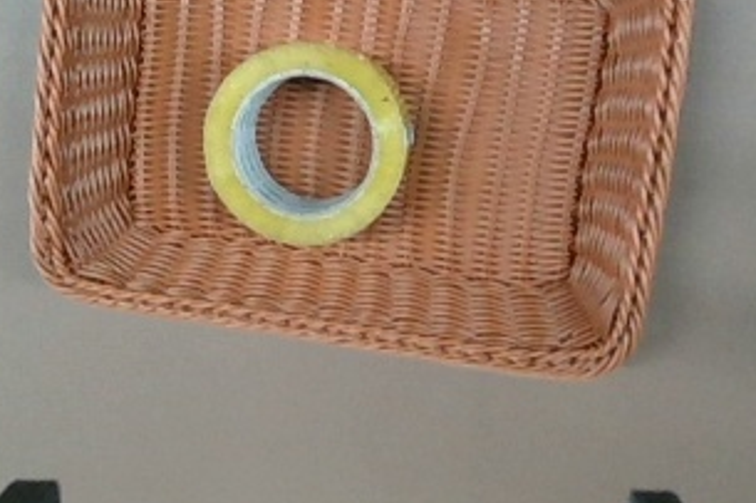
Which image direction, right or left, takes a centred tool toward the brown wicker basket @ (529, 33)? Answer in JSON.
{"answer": "right"}

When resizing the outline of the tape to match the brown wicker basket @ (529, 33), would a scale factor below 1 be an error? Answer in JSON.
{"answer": "yes"}

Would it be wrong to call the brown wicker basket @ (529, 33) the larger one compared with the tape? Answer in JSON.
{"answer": "no"}

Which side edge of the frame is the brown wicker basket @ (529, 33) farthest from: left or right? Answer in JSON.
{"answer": "left"}

